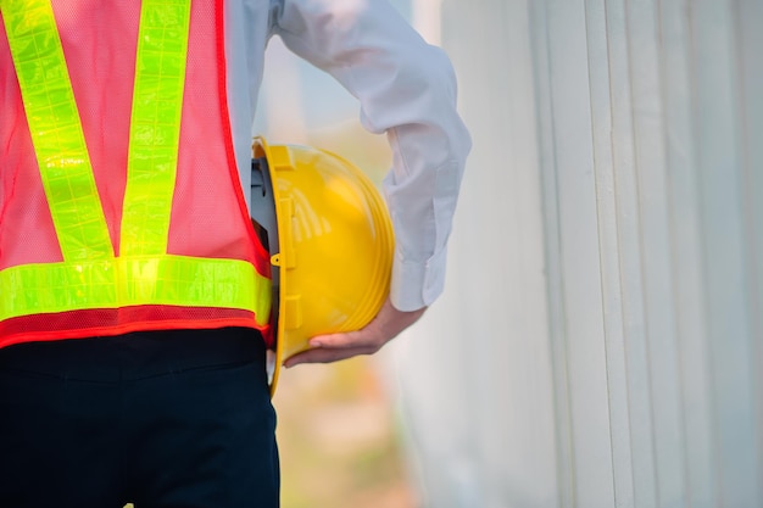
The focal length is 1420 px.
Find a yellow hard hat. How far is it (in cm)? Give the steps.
Location: (319, 243)
Endpoints: (307, 148), (329, 333)
Apparent size = √((329 − 307)² + (333 − 148)²) = 186 px
Real size ≈ 20.5 cm
Distance from the camera = focal length × real size / apparent size = 1420 × 20.5 / 186 = 156.5 cm
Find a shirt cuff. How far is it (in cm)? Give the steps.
Location: (417, 282)
Endpoints: (393, 305), (446, 255)
Apparent size = √((446 − 393)² + (305 − 255)²) = 73 px
Real size ≈ 8.0 cm
Distance from the camera = focal length × real size / apparent size = 1420 × 8.0 / 73 = 155.6 cm
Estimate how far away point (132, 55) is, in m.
1.354
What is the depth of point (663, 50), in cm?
174.2
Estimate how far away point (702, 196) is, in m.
1.747
